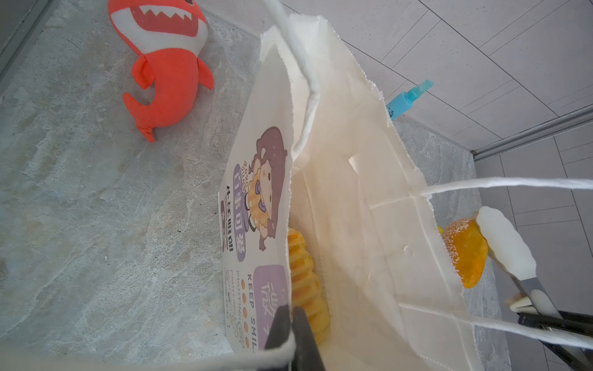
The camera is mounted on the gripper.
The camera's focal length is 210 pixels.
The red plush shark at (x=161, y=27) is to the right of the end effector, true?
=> no
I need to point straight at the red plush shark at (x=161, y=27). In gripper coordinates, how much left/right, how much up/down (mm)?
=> 168 mm to the left / 152 mm up
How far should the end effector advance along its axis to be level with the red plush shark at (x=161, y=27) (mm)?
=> 289 mm
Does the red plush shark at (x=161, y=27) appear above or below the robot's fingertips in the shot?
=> above
